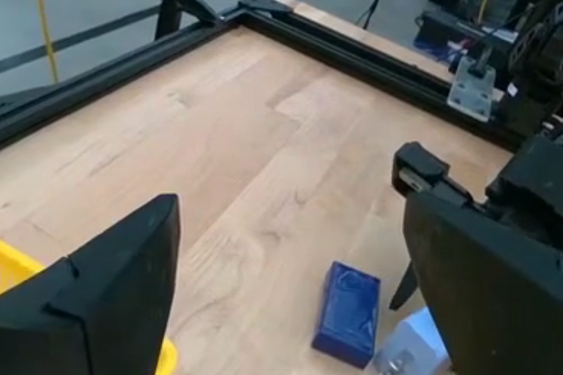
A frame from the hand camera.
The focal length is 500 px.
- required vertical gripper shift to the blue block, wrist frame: 16.4 cm down
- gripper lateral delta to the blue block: 4.8 cm to the right
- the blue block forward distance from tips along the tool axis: 13.4 cm
